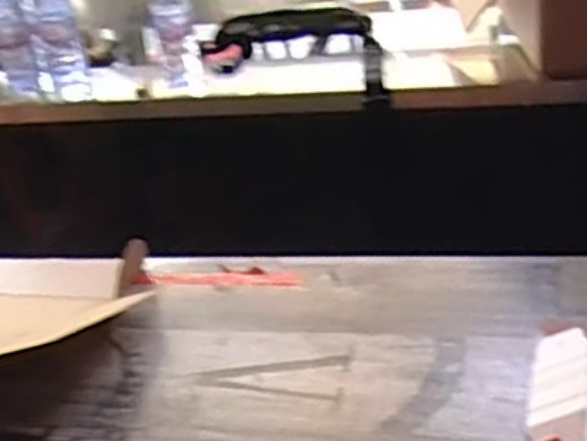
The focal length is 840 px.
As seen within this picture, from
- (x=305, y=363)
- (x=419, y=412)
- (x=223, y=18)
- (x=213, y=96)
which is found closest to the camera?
(x=419, y=412)

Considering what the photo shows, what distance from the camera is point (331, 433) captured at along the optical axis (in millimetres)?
664

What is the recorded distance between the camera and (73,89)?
1.418 meters

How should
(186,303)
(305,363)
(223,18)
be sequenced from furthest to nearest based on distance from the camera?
(223,18), (186,303), (305,363)

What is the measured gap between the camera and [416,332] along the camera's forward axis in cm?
77.8

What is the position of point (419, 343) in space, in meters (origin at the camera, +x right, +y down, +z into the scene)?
(0.114, 0.111, 0.762)

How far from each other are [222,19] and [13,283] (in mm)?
703

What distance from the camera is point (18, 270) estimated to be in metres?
1.078

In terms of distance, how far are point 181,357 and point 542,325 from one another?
33.1 cm

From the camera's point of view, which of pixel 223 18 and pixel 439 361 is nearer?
pixel 439 361

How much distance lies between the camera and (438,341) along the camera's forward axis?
0.761 meters

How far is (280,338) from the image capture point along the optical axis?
0.797m

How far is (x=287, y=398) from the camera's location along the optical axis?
711 millimetres

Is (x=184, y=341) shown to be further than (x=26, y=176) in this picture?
No

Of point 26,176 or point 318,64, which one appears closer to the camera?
point 318,64

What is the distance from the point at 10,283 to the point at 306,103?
0.481 meters

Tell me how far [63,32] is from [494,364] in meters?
0.951

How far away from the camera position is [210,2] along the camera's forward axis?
1549 mm

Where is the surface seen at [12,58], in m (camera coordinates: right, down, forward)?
(-0.465, -0.267, 1.397)

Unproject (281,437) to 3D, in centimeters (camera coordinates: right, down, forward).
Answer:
(-0.9, 17.3, 66.7)

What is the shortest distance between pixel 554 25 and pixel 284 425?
0.709 meters

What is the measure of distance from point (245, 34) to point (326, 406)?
99.9cm

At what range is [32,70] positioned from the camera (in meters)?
1.410
